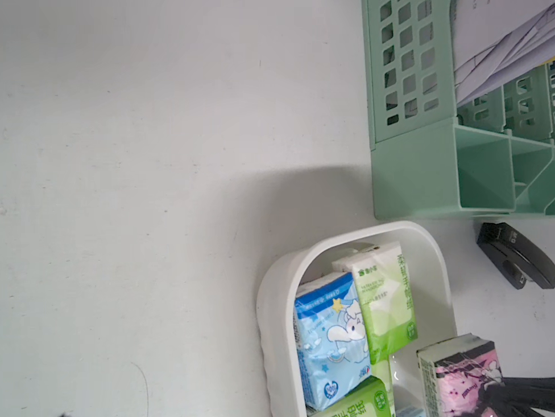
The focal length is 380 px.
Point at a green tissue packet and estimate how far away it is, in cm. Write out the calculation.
Pixel: (376, 267)
Edge pixels: (364, 251), (402, 346)
Span in pixels = √((402 - 364)² + (346 - 251)²) = 102 px
Real span ≈ 7.6 cm
Depth = focal length × real span / span in pixels = 380 × 7.6 / 102 = 28.3 cm
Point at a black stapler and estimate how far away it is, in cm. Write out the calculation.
Pixel: (520, 260)
Edge pixels: (501, 272), (532, 242)
Span in pixels = √((532 - 501)² + (272 - 242)²) = 43 px
Real span ≈ 4.9 cm
Depth = focal length × real span / span in pixels = 380 × 4.9 / 43 = 43.3 cm
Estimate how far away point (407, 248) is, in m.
0.32
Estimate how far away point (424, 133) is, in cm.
32.9
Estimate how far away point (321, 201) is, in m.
0.35
